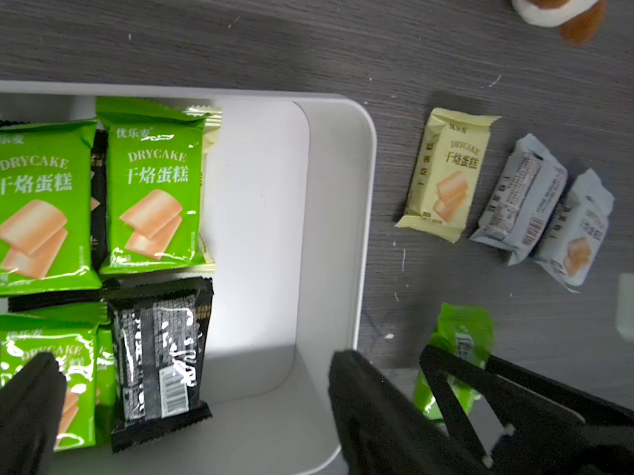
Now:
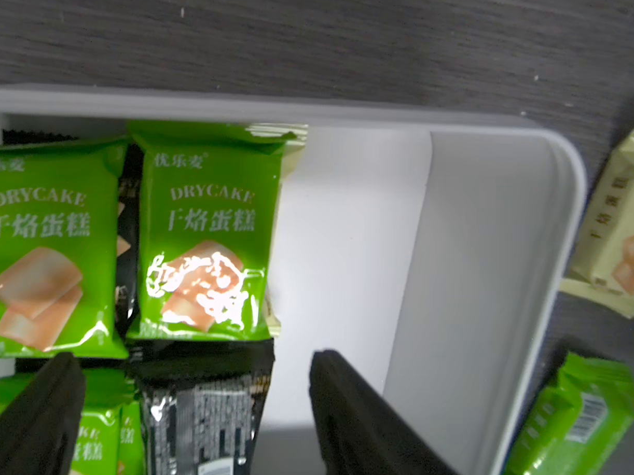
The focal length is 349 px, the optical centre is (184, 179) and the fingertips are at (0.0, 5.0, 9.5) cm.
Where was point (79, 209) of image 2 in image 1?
[63, 170]
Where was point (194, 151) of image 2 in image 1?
[143, 126]
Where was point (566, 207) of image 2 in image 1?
[369, 148]
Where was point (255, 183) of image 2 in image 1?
[186, 147]
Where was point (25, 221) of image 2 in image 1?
[23, 180]
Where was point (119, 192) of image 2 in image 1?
[90, 161]
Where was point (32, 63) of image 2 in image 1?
[19, 73]
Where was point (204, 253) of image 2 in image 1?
[154, 199]
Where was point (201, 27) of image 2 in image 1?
[143, 47]
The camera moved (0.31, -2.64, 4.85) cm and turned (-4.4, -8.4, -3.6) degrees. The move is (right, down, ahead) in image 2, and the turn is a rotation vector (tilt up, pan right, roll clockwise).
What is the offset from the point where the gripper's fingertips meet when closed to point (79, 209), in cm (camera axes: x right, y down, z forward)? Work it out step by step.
Match in image 1: (63, 170)
Lens distortion: small
Corrected for the turn = (63, 170) rotated by (4.4, 8.4, 3.6) degrees = (119, 138)
Parallax in y = 138 - 209 = -71 px
Pixels from centre = 138 - 179 = -41 px
Depth = (focal length · move down - pixels from centre · move ahead) / parallax = (349 · (-2.64) - (-41) · 4.85) / (-71) = (-921.36 - (-198.85)) / (-71) = -722.51 / (-71) = 10.2 cm
Right of the camera = (x - centre x) · depth / focal length = (79 - 184) · 10.2 / 349 = -3.1 cm
Down from the camera = (y - centre y) · depth / focal length = (209 - 179) · 10.2 / 349 = 0.9 cm
From the fingertips = (right, down, depth) - fingertips = (-3.1, 0.9, 10.2) - (0.0, 5.0, 9.5) = (-3.1, -4.1, 0.7) cm
If I closed now, would that point be between the fingertips? no
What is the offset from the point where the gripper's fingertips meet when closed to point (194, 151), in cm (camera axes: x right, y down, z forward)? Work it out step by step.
Match in image 1: (143, 126)
Lens distortion: small
Corrected for the turn = (143, 126) rotated by (4.4, 8.4, 3.6) degrees = (198, 98)
Parallax in y = 98 - 151 = -53 px
Pixels from centre = 98 - 179 = -81 px
Depth = (focal length · move down - pixels from centre · move ahead) / parallax = (349 · (-2.64) - (-81) · 4.85) / (-53) = (-921.36 - (-392.85)) / (-53) = -528.51 / (-53) = 10.0 cm
Right of the camera = (x - centre x) · depth / focal length = (194 - 184) · 10.0 / 349 = 0.3 cm
Down from the camera = (y - centre y) · depth / focal length = (151 - 179) · 10.0 / 349 = -0.8 cm
From the fingertips = (right, down, depth) - fingertips = (0.3, -0.8, 10.0) - (0.0, 5.0, 9.5) = (0.3, -5.8, 0.5) cm
If I closed now, would that point be between the fingertips? no
